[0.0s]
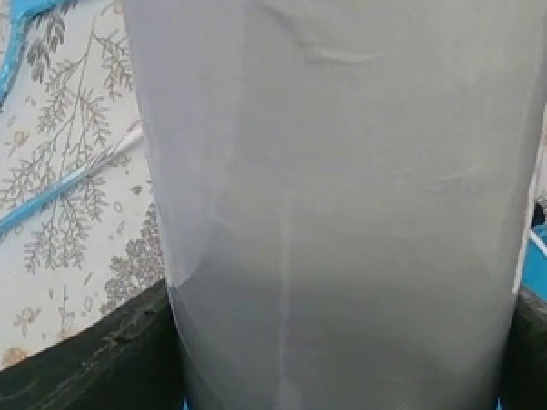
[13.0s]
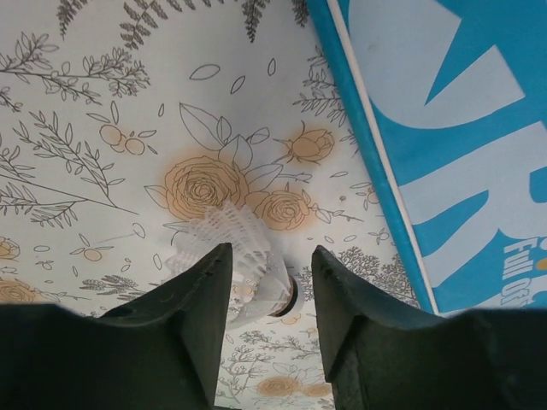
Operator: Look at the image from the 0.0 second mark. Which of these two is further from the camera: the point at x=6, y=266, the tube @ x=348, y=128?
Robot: point at x=6, y=266
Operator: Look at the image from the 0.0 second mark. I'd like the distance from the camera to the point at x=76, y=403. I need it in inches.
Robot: 3.5
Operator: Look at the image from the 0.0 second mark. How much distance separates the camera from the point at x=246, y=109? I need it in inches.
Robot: 3.2
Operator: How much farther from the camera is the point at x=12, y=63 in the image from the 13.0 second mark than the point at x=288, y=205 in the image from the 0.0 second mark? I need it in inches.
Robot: 1.4
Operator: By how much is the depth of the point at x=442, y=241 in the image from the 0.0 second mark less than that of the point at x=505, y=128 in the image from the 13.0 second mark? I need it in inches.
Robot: 2.1
